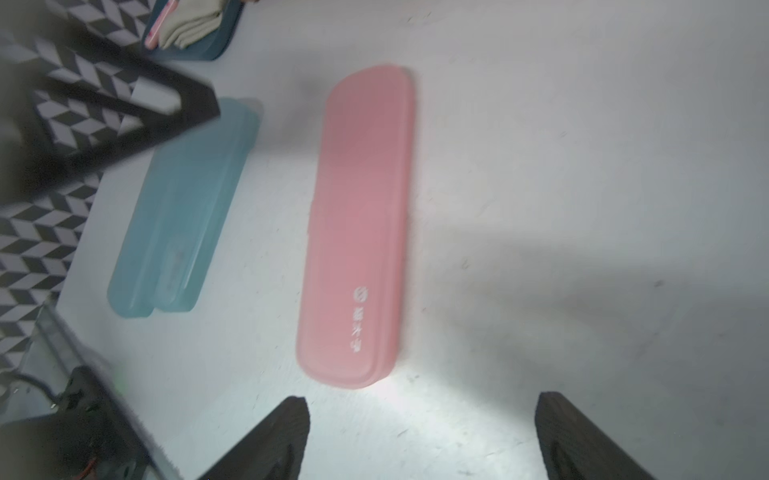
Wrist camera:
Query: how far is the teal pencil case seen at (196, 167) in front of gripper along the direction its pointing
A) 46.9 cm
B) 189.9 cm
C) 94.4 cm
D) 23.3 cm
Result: D)
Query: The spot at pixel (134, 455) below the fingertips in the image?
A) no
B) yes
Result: B)
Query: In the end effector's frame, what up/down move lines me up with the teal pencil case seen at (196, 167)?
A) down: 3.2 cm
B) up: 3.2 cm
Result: B)
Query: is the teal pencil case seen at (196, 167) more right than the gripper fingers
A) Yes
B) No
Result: B)
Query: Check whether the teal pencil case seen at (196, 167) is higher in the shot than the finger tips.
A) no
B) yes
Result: B)
